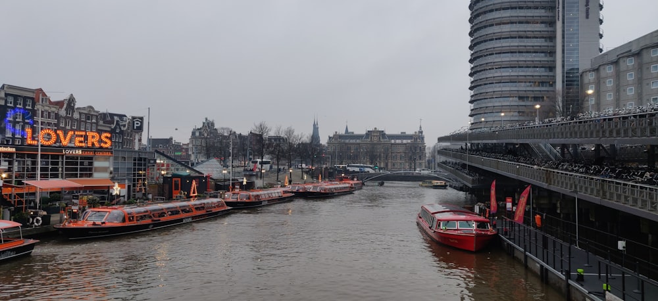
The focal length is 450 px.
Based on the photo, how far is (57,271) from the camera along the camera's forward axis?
27.6 meters

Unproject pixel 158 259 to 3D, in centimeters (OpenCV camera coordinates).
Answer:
(-1192, 760, 3150)

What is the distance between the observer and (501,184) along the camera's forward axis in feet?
226

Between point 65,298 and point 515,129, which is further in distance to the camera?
point 515,129

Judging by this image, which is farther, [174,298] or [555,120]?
[555,120]

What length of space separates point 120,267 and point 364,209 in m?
40.7

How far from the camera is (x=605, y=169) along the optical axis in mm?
31547

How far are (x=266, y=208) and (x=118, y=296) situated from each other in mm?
43606

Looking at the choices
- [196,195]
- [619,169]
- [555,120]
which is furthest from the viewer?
[196,195]

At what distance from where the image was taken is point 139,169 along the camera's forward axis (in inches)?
2338

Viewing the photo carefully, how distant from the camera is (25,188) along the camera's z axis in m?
42.2

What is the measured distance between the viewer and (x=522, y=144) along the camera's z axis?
65000 mm

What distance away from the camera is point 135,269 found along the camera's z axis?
28.7 metres

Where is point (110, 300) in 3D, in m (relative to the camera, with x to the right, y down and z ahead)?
(-11.05, 7.56, 22.78)

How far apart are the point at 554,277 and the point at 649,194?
650 cm

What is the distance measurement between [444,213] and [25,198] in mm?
39927

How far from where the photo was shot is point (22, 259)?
1169 inches

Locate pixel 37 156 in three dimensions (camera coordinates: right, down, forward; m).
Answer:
(-28.98, 0.62, 44.91)

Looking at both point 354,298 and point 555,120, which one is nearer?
point 354,298

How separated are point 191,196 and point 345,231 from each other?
94.5 feet

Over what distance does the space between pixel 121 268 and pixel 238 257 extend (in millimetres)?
7684

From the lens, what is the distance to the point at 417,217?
51625 mm

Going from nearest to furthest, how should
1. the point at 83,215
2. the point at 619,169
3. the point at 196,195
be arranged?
the point at 619,169, the point at 83,215, the point at 196,195
